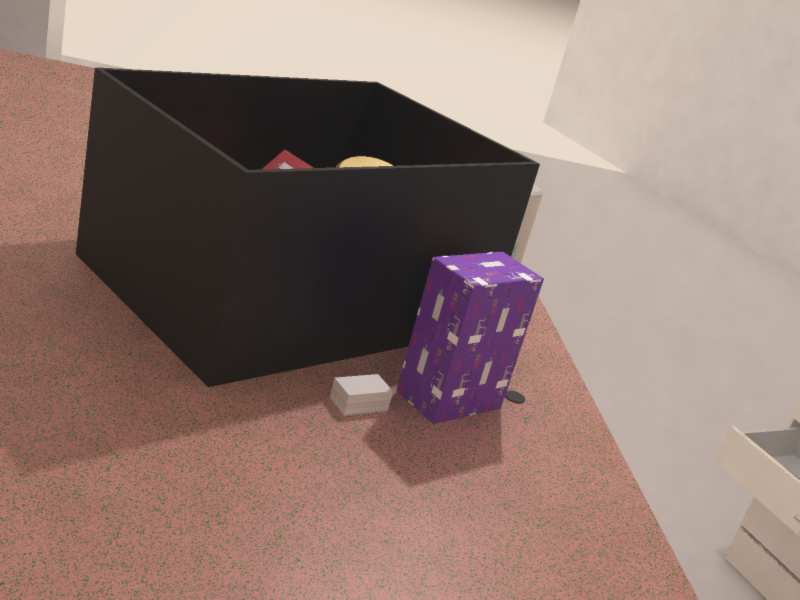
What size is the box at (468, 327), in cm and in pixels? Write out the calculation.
Real size: about 18.2 cm
Edge pixels: (437, 422), (493, 252)
Size in pixels = sqrt((493 - 437)^2 + (422 - 252)^2) = 179 px
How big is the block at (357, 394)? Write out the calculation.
Real size: about 6.1 cm
Edge pixels: (330, 397), (392, 392)
Size in pixels = sqrt((392 - 330)^2 + (397 - 392)^2) = 62 px
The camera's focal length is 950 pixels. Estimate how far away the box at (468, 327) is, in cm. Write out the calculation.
Distance = focal length * real size / size in pixels = 950 * 18.2 / 179 = 96.6 cm
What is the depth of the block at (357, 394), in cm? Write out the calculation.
Distance = focal length * real size / size in pixels = 950 * 6.1 / 62 = 93.5 cm
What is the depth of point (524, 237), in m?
1.32
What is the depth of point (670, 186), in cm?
563.9
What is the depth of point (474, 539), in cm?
79.7
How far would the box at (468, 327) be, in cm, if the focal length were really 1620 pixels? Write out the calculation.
Distance = focal length * real size / size in pixels = 1620 * 18.2 / 179 = 164.7 cm
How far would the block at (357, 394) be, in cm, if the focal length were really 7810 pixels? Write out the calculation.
Distance = focal length * real size / size in pixels = 7810 * 6.1 / 62 = 768.4 cm
